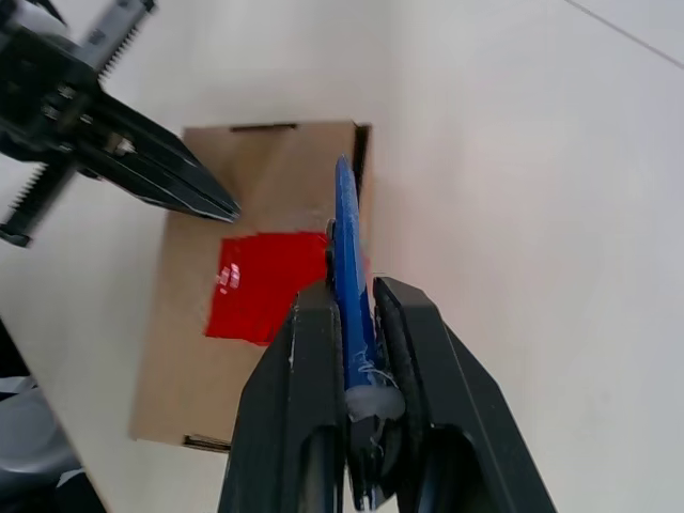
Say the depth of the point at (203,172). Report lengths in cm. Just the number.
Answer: 16.8
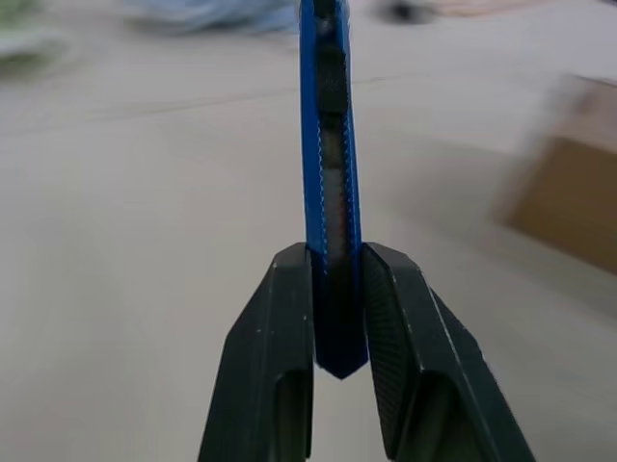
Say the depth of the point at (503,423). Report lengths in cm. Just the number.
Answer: 5.5
